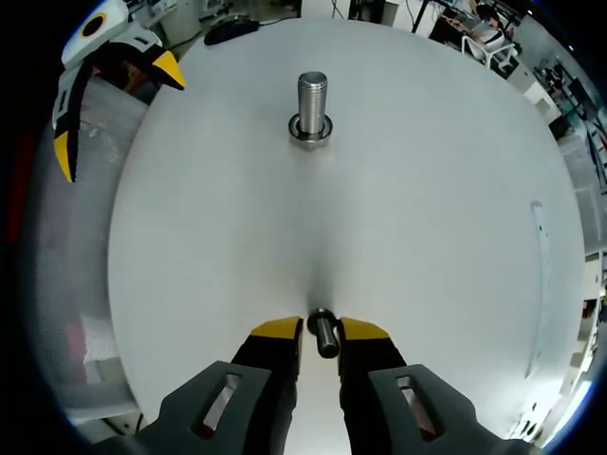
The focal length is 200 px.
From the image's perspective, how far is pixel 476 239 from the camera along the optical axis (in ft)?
0.483

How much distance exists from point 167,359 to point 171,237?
0.380ft

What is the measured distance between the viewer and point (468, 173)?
6.37 inches

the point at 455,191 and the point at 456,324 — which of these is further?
the point at 455,191

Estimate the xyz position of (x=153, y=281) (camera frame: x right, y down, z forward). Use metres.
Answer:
(-0.142, 0.045, 0.136)

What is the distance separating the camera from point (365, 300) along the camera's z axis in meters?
0.136

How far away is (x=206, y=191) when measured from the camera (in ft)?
0.501

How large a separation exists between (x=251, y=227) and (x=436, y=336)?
17.7 cm

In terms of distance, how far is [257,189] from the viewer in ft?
0.502

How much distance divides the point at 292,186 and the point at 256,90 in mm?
132

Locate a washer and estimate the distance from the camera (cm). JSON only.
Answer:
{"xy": [310, 128], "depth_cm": 13.9}

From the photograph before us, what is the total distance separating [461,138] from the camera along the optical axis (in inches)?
6.78

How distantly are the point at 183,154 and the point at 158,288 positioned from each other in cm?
12.9

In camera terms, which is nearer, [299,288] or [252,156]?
[299,288]

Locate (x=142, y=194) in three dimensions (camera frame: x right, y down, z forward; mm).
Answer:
(-176, -38, 153)

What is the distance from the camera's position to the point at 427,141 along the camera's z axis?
0.167 meters

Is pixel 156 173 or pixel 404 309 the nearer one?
pixel 404 309

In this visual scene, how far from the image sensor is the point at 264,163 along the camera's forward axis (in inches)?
6.21

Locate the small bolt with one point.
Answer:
(322,334)
